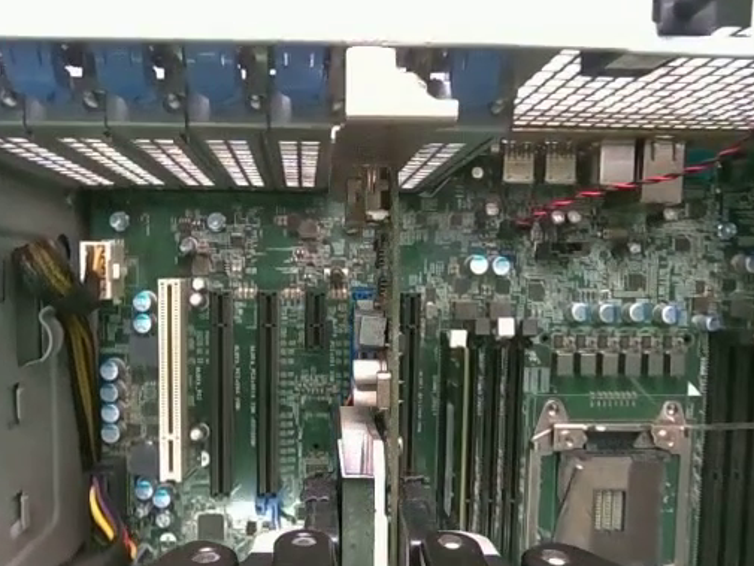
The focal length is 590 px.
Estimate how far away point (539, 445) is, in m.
0.26
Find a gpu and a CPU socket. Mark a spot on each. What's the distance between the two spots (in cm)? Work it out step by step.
Gpu: at (360, 550), depth ≈ 13.3 cm
CPU socket: at (605, 496), depth ≈ 26.8 cm
Offset across the image ≈ 12.4 cm
Depth offset = 26.8 - 13.3 = 13.5 cm
Straight-line distance = √(offset across the image² + depth offset²) = √(12.4² + 13.5²) = 18.3 cm
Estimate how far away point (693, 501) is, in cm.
27.0
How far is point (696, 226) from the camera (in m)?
0.26
